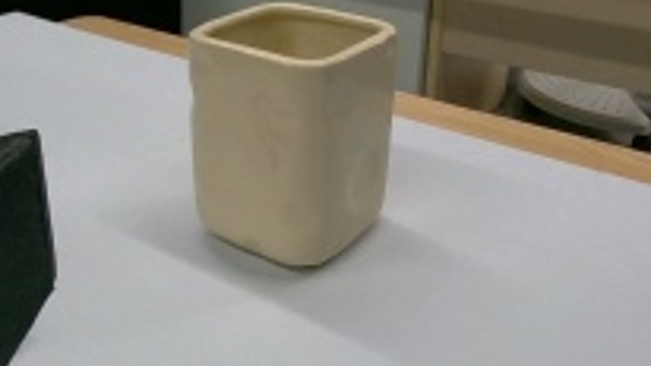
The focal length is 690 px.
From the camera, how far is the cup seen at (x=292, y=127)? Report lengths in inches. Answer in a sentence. The distance between the lens and the cup seen at (x=292, y=127) is 11.3 inches.
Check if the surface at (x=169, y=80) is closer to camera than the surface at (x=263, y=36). no
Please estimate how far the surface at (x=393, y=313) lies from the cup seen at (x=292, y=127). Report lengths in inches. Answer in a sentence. A string stretched from the surface at (x=393, y=313) to the cup seen at (x=292, y=127) would measure 3.6 inches.
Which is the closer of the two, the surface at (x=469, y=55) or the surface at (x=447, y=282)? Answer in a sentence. Between the surface at (x=447, y=282) and the surface at (x=469, y=55), the nearer to the camera turns out to be the surface at (x=447, y=282).
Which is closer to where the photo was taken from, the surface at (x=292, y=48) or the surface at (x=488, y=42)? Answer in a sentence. From the camera's viewpoint, the closer of the surface at (x=292, y=48) and the surface at (x=488, y=42) is the surface at (x=292, y=48).
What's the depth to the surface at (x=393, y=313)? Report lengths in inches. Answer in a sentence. The camera's distance to the surface at (x=393, y=313) comes out to 12.1 inches.
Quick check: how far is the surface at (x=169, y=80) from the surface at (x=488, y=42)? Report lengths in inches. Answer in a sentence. The distance from the surface at (x=169, y=80) to the surface at (x=488, y=42) is 45.0 inches.
